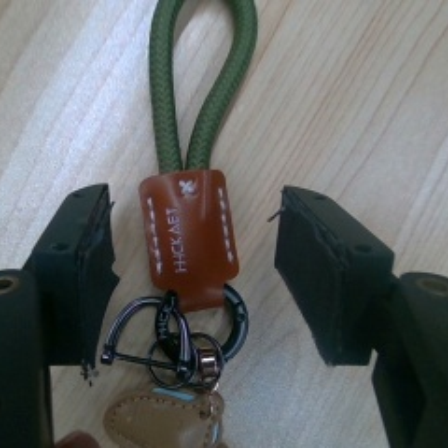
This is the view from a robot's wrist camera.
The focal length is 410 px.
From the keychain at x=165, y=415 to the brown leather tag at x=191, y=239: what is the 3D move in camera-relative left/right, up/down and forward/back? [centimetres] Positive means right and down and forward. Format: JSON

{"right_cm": 0.7, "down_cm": -5.2, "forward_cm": -0.5}

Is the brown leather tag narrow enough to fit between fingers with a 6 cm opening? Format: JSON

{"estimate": true}

